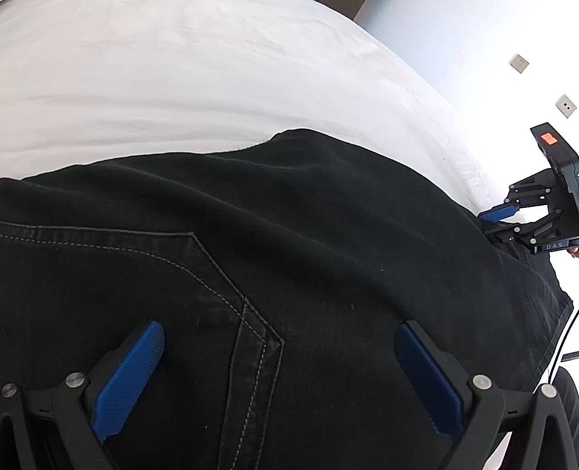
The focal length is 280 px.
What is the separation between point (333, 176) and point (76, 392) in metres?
0.195

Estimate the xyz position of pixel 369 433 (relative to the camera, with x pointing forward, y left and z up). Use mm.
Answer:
(128, -47, -112)

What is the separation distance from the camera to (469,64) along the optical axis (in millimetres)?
1150

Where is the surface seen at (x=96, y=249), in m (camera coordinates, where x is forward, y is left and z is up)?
(0.120, 0.098, -0.007)

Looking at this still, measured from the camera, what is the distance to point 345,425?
12.7 centimetres

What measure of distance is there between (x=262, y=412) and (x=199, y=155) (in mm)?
153

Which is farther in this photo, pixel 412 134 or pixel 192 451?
pixel 412 134

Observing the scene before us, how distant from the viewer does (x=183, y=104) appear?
216 millimetres

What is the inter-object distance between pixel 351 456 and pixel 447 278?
0.162 m

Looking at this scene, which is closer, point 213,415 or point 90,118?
point 213,415

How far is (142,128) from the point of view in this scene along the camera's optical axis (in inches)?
7.22

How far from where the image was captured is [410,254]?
0.665ft

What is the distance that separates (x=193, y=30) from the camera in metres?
0.323

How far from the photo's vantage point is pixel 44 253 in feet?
0.345

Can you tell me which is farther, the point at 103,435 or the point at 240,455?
the point at 240,455

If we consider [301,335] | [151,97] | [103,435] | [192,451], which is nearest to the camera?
[103,435]

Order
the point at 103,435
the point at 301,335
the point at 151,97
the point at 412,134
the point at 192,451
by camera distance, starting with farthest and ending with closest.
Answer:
the point at 412,134, the point at 151,97, the point at 301,335, the point at 192,451, the point at 103,435

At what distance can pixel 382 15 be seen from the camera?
5.516 ft

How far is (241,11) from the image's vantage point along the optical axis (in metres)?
0.471

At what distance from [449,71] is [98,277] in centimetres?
185.4

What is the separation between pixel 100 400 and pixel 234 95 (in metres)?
0.269

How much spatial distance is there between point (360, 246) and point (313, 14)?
91.4 centimetres

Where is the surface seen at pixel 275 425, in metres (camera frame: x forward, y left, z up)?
(0.117, 0.006, -0.093)
